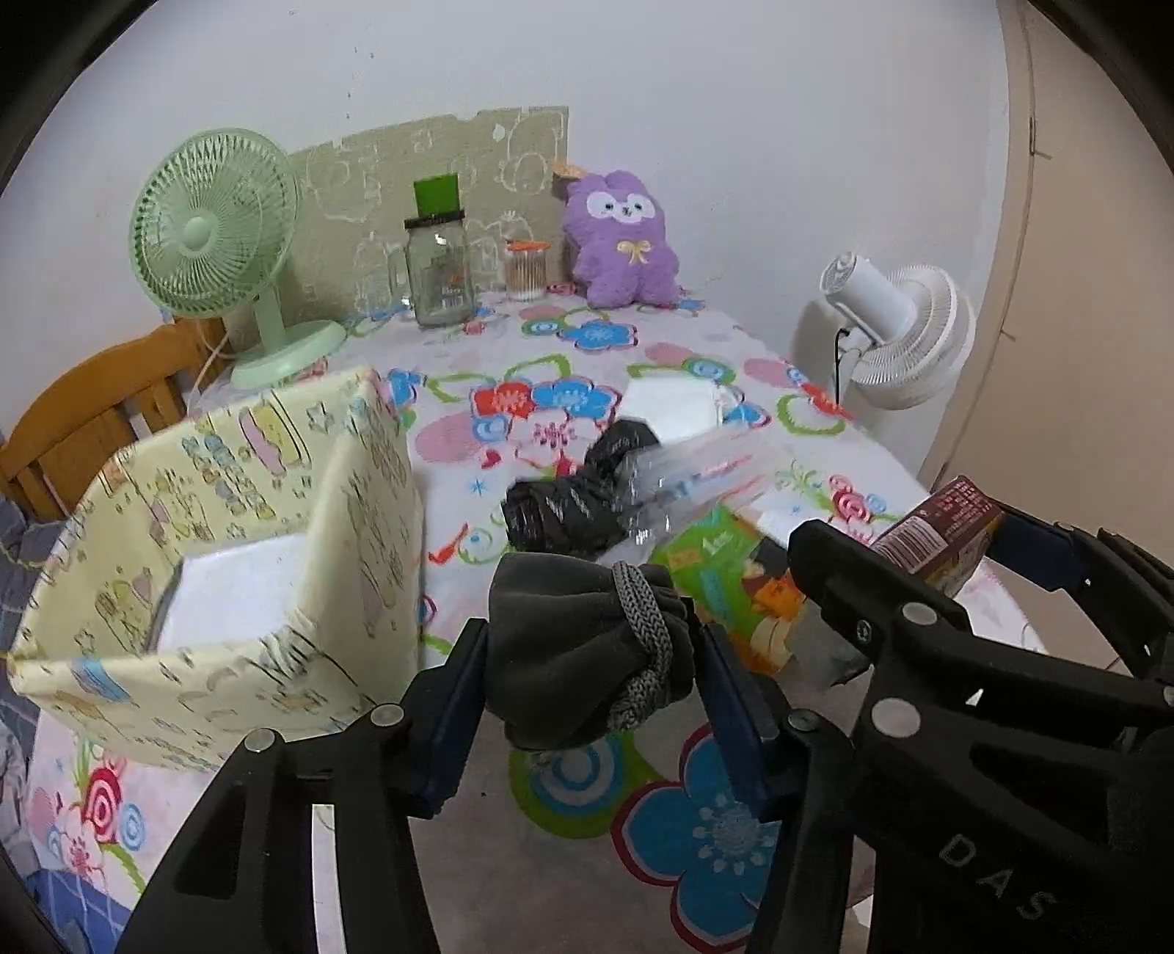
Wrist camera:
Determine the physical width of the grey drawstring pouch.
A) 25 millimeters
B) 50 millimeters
B
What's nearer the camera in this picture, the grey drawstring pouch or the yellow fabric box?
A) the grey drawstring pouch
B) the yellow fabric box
A
